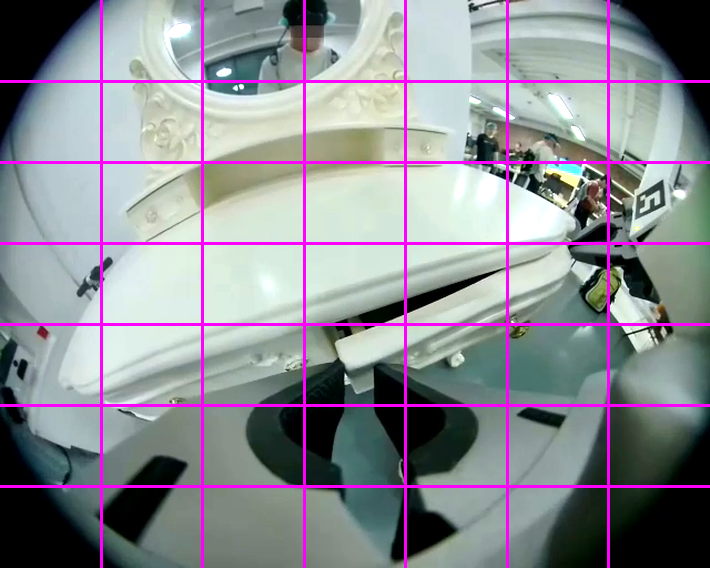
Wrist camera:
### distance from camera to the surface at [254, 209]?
19.1 centimeters

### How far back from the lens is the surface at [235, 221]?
17.2 centimeters

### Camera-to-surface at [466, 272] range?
10.5 centimeters

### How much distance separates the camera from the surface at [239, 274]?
10.6 centimeters

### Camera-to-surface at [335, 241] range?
12.2 centimeters

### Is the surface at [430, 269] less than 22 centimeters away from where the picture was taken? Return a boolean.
true

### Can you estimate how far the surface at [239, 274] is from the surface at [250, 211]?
13.1 centimeters

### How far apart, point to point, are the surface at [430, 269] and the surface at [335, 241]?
7.0 centimeters

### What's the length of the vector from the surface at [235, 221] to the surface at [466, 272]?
24.4 centimeters

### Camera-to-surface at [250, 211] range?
18.7 centimeters

